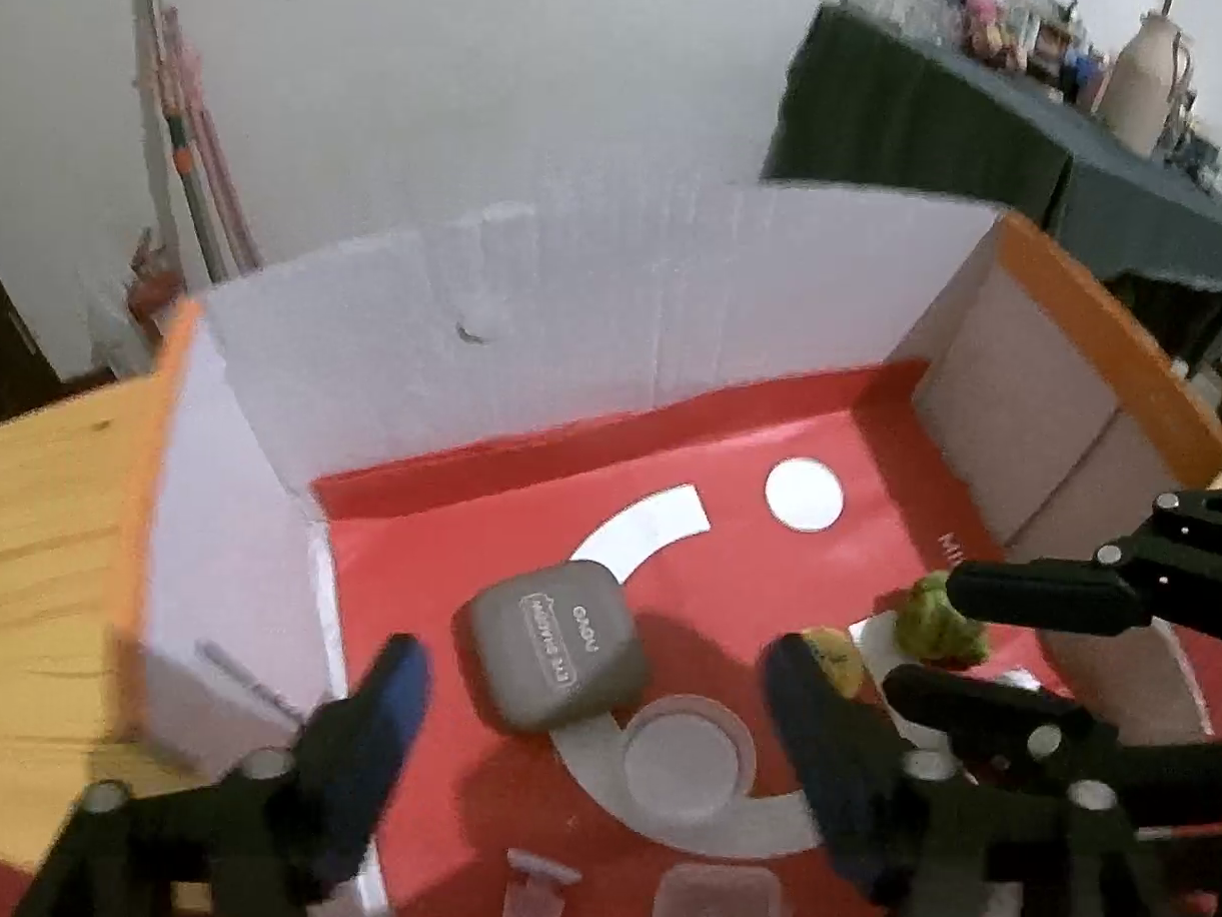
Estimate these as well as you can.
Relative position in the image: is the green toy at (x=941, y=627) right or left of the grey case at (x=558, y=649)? Right
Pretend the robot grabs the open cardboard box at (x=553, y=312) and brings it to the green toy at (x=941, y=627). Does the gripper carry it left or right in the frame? Right
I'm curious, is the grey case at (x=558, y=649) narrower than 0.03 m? No
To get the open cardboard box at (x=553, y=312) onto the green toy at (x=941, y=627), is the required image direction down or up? Down
